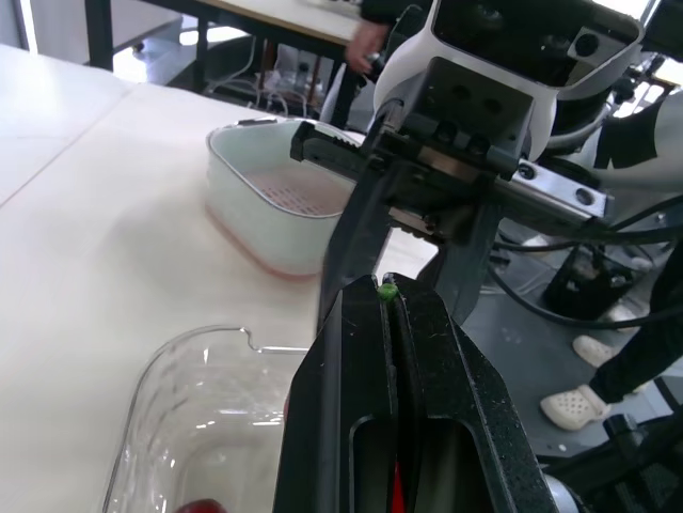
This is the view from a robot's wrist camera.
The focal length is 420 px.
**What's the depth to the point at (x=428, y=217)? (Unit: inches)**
It's about 5.9 in away.

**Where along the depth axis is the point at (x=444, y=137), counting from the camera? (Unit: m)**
Around 0.127 m.

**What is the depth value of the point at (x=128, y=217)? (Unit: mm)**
Depth: 365 mm.

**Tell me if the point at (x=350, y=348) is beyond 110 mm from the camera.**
No

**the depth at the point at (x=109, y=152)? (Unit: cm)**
I'd estimate 43.6 cm.

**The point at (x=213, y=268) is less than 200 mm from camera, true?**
No

